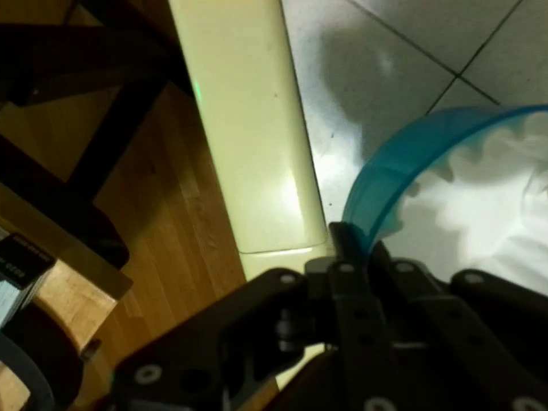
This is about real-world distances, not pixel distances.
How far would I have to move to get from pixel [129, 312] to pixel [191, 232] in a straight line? 43.2 cm
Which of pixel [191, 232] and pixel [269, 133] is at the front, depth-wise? Pixel [269, 133]
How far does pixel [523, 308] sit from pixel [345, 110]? 13.2 cm
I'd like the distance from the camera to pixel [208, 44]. 20.6 cm
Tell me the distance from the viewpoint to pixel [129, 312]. 149.7 cm
